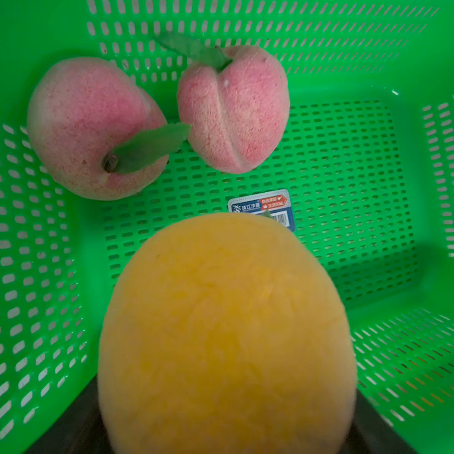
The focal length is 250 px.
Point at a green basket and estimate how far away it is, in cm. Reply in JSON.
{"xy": [423, 164], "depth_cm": 24.3}
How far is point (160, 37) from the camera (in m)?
0.138
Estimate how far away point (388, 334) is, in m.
0.207
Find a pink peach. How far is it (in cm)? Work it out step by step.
Location: (90, 108)
Edges: (54, 178), (136, 86)
Size in the image = sqrt((136 - 54)^2 + (178 - 86)^2) = 123 px
Physical size: about 6.0 cm
Distance from the camera = focal length * physical size / size in the image = 250 * 6.0 / 123 = 12.2 cm
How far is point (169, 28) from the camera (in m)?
0.140
